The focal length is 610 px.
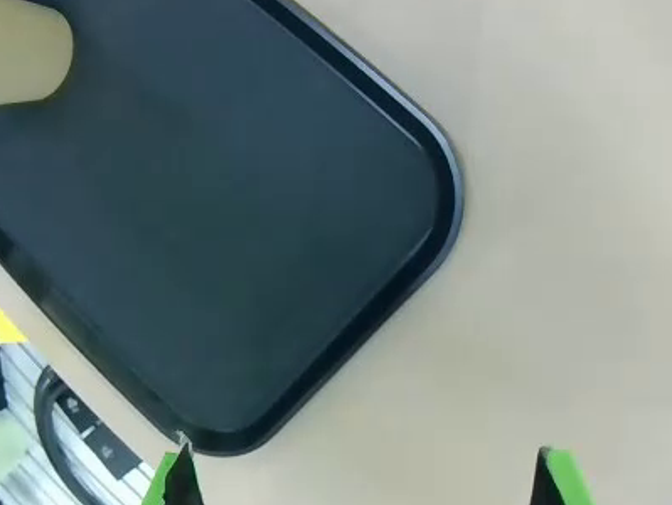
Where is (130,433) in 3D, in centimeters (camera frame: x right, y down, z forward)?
(-14.9, 12.8, 40.9)

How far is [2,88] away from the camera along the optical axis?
0.316 m

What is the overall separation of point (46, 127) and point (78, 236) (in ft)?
0.258

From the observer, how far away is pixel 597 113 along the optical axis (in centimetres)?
29.7

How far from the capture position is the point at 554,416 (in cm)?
33.4

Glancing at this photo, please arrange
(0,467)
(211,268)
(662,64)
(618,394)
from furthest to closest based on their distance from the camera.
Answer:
(0,467)
(211,268)
(618,394)
(662,64)

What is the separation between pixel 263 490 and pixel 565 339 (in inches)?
8.80

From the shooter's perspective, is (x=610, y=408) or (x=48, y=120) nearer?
(x=610, y=408)

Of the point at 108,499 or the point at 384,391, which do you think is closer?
the point at 384,391

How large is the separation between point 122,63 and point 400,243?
20.5 centimetres

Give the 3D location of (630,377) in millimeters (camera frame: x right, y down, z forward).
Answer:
(169, 70, 318)

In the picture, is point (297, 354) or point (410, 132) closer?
point (410, 132)

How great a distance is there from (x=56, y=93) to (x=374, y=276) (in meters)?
0.244

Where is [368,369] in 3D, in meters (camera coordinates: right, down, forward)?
(0.019, 0.069, 0.357)

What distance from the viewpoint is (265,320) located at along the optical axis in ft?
1.189

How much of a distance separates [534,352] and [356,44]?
0.651ft

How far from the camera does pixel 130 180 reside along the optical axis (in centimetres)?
37.0

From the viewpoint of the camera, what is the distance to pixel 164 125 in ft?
1.169

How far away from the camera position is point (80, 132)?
1.224ft

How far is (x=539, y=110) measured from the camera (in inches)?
11.97

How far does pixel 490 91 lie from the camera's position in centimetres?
30.9

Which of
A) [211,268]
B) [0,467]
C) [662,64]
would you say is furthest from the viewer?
[0,467]

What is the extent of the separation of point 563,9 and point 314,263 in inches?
7.75
